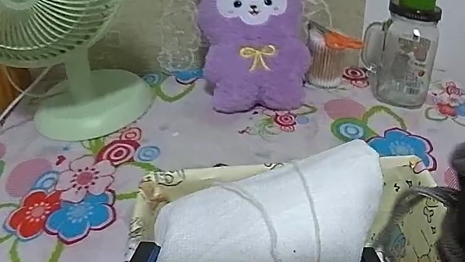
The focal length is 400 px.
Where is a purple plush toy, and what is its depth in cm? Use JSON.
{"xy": [253, 42], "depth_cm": 47.4}
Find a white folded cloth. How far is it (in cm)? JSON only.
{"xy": [262, 247], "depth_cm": 9.8}
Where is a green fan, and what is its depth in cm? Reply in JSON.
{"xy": [38, 3], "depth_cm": 31.9}
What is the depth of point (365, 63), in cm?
56.7
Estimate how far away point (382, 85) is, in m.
0.516
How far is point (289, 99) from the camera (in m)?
0.501
